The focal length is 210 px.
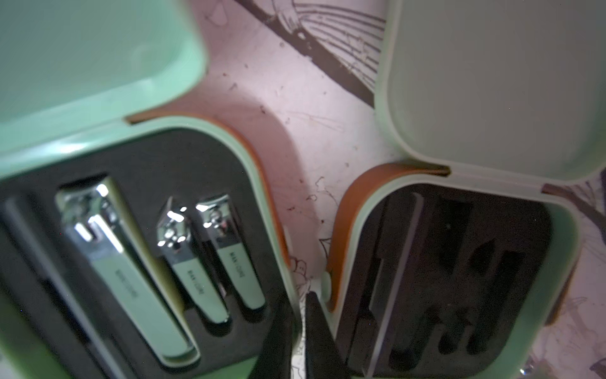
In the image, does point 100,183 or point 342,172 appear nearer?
point 100,183

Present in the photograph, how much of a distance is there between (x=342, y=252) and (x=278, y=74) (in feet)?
0.237

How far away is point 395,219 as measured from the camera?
8.8cm

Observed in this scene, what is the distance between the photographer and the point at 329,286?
9.7 centimetres

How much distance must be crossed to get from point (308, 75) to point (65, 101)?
3.02 inches

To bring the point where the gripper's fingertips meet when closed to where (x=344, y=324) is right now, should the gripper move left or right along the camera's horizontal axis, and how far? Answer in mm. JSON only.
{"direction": "right", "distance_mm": 21}

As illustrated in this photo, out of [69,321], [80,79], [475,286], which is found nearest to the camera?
[80,79]

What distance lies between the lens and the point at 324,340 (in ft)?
0.222

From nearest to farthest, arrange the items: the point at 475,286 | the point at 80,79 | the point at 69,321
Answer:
the point at 80,79 < the point at 69,321 < the point at 475,286

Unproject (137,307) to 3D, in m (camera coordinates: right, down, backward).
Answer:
(-0.062, 0.044, -0.082)

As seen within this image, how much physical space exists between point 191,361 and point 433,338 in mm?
118

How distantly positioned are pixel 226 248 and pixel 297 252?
0.116 feet

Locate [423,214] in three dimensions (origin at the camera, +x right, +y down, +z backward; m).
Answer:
(0.052, 0.012, -0.088)

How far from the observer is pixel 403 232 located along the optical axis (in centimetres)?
9.0

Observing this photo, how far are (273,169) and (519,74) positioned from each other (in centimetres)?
10.8

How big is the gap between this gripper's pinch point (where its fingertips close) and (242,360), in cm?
3.6

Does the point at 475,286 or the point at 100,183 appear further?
the point at 475,286

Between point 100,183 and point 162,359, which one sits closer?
point 100,183

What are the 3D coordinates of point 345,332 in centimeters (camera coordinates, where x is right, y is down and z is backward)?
(2.2, 6.4, -9.9)

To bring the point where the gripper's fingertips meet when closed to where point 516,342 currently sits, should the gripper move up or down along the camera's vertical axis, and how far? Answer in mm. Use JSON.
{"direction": "down", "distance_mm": 28}

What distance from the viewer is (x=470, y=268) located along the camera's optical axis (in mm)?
102

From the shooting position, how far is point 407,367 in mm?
111

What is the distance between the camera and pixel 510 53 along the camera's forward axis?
0.278ft

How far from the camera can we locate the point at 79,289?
7.8 cm

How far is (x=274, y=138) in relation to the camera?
8.9 cm

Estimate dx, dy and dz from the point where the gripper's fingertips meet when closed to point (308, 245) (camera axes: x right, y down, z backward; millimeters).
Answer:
(4, -24, -8)

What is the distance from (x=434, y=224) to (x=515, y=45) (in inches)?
2.90
